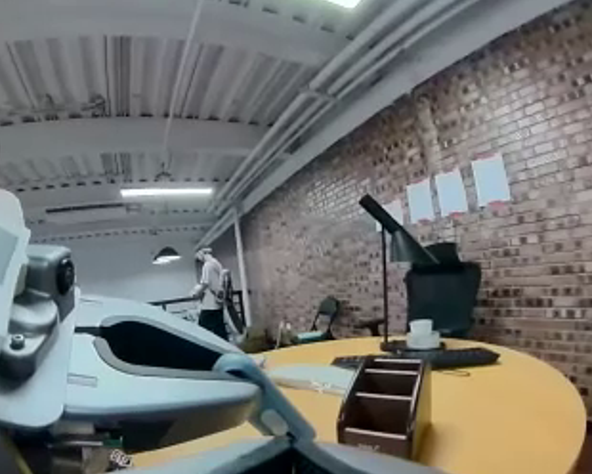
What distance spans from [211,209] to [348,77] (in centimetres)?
372.9

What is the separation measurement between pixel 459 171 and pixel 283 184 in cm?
247.7

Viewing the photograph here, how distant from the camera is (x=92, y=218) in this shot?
15.083 ft

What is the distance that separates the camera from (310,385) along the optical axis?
2.057 ft

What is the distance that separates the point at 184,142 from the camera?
10.342 feet

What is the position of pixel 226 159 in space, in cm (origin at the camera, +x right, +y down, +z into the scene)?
(-104.1, -118.6, 433.5)

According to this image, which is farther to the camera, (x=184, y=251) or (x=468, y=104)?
(x=184, y=251)

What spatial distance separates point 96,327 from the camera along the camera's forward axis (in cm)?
12.6

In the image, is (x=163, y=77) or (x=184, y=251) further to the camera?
(x=184, y=251)

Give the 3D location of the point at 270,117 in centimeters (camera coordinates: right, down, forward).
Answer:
(-30.7, -146.0, 348.5)

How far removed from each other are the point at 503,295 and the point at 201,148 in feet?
10.591

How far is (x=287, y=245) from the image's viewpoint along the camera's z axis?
3.924m

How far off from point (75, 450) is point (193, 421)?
5.3 centimetres

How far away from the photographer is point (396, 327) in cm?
231.2

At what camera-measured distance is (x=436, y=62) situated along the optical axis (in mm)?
1932

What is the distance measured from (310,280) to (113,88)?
2923mm

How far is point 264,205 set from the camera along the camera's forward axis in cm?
447.1

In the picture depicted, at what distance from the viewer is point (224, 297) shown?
11.919 feet

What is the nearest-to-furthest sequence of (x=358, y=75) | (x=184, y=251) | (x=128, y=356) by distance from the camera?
(x=128, y=356)
(x=358, y=75)
(x=184, y=251)

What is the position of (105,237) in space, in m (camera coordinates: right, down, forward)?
(-3.498, -0.092, 4.808)

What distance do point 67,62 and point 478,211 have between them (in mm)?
3298

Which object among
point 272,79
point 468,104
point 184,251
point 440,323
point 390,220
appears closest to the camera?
point 390,220

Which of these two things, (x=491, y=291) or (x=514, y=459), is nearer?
(x=514, y=459)
